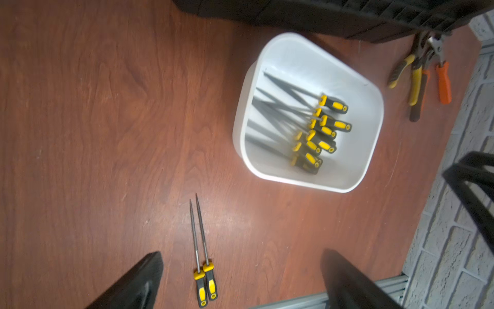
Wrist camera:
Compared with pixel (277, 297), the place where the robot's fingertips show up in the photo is higher.
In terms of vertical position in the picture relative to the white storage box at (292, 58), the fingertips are further down.
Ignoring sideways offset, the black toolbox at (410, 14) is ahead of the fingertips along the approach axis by 19.9 cm.
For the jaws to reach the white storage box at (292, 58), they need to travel 6.8 cm to the right, 9.5 cm up and 21.1 cm forward.
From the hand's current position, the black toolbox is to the right.
